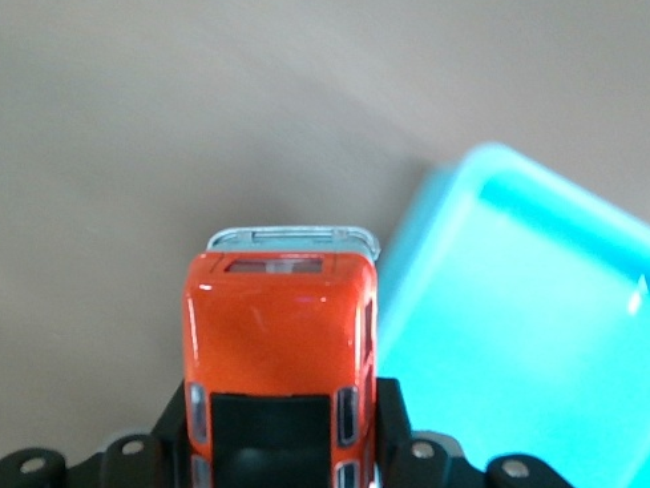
The spot at pixel (12, 475) closer than the spot at pixel (144, 136)? Reply YES or NO. Answer: YES
Tell me the distance from the viewpoint to the spot at pixel (186, 205). [millimeters] Number only. Answer: 314
What's the distance from my viewpoint to the spot at pixel (0, 59), in millimeters? Number only. Answer: 296
